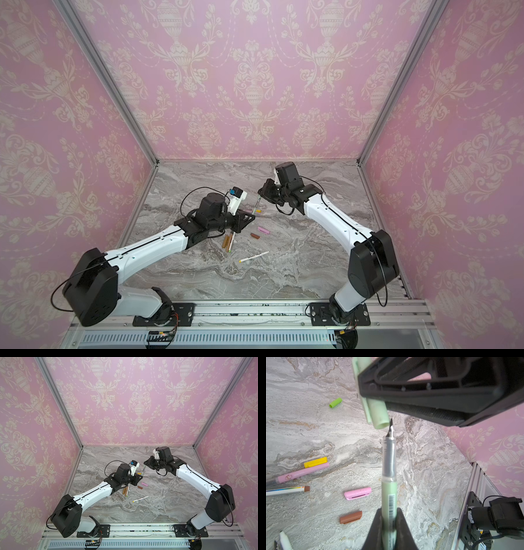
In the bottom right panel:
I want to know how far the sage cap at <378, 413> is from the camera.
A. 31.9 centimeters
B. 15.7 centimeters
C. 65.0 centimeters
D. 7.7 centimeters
D
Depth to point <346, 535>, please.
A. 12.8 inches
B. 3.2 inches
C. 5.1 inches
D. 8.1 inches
D
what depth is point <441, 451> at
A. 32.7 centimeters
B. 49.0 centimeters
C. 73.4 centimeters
B
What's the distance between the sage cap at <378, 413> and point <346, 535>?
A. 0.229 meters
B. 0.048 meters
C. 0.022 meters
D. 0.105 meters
A
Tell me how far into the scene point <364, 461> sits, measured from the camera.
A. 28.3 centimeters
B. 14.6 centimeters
A
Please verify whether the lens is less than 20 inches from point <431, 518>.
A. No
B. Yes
B
